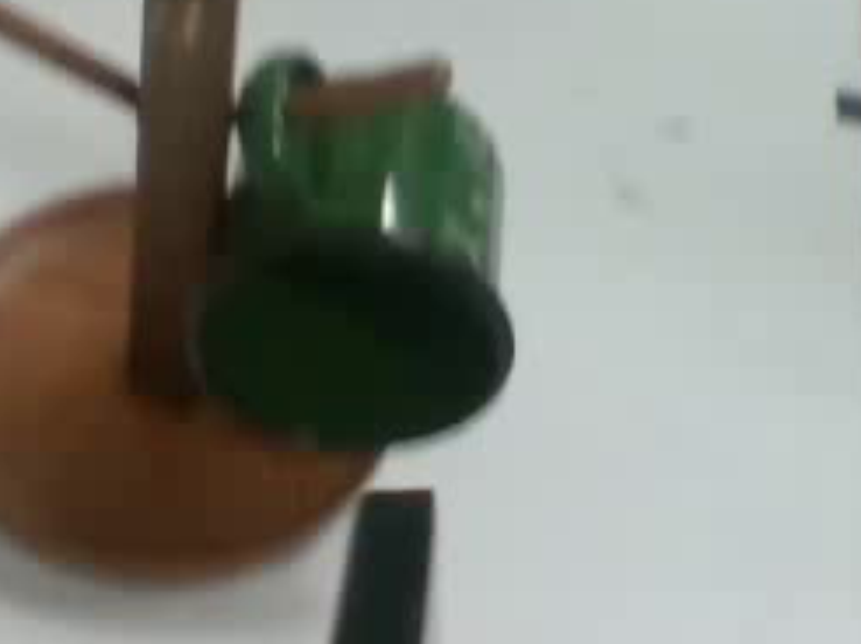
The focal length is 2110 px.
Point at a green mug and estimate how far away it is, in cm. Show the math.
Location: (351, 327)
Endpoints: (223, 233), (494, 287)
Size in pixels = sqrt((494 - 223)^2 + (287 - 233)^2) = 276 px
Physical size: about 7.3 cm
Depth = focal length * physical size / size in pixels = 2110 * 7.3 / 276 = 55.8 cm
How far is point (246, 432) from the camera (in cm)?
64.6
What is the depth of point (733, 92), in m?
0.796
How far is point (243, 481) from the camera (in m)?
0.635
